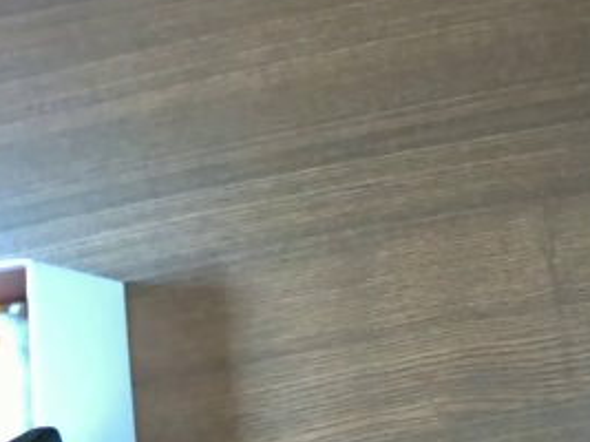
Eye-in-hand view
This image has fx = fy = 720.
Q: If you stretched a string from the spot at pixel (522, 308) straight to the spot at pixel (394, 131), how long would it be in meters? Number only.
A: 0.122
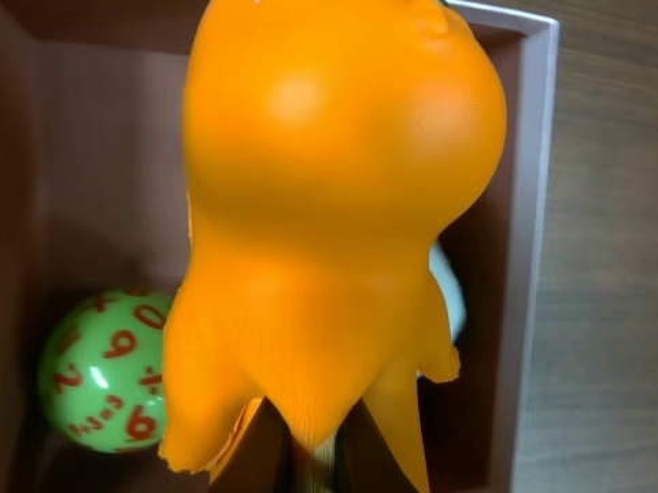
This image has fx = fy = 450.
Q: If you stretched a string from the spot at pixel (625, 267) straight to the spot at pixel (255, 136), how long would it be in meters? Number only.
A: 0.328
